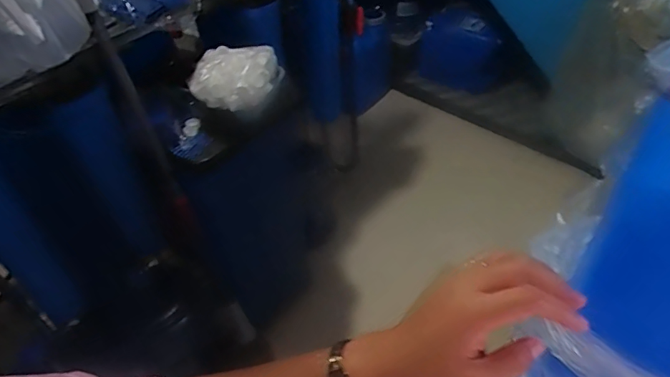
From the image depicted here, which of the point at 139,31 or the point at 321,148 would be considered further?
the point at 321,148

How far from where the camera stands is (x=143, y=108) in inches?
43.39

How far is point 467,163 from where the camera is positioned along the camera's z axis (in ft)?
7.36

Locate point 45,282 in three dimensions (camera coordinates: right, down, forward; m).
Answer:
(-0.875, 0.284, 1.432)

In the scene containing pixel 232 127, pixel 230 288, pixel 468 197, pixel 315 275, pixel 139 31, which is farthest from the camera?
pixel 468 197

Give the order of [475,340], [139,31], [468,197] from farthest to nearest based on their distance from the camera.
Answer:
1. [468,197]
2. [139,31]
3. [475,340]

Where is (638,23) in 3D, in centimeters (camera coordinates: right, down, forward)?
(99.2, -54.0, 155.2)

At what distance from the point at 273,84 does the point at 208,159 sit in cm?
23.2

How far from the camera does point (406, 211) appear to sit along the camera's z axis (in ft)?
6.87

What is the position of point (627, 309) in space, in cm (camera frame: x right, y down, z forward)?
(19.9, 8.2, 32.3)

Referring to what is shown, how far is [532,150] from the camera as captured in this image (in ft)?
7.34

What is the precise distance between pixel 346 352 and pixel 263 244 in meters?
1.27

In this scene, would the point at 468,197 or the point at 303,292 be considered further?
the point at 468,197

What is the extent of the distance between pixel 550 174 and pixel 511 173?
0.552ft

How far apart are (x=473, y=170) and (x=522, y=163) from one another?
0.770ft

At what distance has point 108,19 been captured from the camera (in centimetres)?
102.8

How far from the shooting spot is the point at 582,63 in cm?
181.4

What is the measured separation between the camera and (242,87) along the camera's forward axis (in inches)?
40.12

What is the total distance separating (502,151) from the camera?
2.26 meters

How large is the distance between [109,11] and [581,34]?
1599 millimetres

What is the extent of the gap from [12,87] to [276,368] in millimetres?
794

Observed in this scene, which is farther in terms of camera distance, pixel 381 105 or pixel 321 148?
pixel 381 105

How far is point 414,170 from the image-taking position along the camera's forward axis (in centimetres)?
219.9
